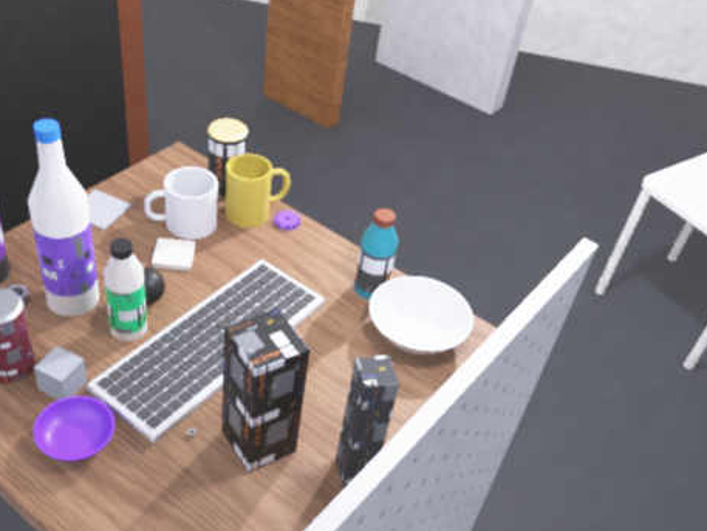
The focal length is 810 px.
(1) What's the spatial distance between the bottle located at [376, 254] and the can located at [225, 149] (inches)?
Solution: Looks like 13 inches.
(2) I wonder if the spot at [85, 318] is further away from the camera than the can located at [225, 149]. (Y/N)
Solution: N
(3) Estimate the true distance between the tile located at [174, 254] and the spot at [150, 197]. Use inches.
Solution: 4 inches
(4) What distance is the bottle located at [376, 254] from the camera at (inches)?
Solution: Maybe 48 inches.
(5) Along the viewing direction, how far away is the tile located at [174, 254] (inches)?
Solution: The depth is 51 inches.
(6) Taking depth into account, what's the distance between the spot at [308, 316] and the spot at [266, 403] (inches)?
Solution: That's roughly 12 inches.
